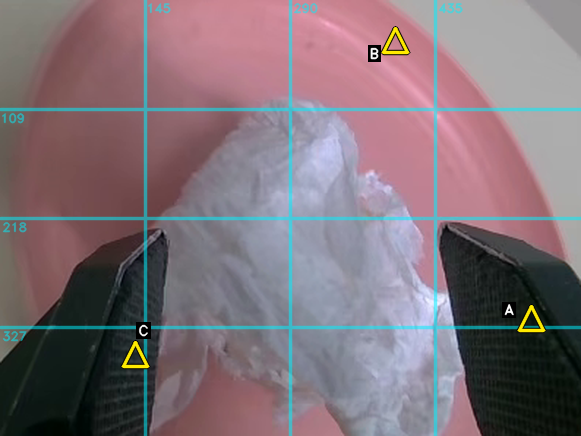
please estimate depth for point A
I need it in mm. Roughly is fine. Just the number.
73
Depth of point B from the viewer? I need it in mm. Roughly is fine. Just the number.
255
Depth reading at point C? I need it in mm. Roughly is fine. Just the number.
76
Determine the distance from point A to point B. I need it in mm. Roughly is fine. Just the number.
203
